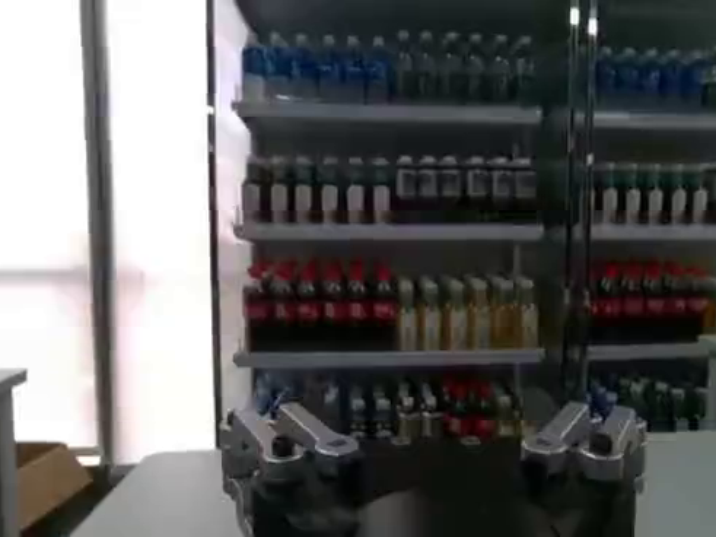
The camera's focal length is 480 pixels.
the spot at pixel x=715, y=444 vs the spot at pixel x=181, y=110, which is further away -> the spot at pixel x=181, y=110
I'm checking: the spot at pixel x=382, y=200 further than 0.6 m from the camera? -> yep
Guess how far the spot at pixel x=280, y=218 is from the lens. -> 1.39 m
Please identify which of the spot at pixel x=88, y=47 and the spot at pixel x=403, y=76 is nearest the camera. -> the spot at pixel x=403, y=76
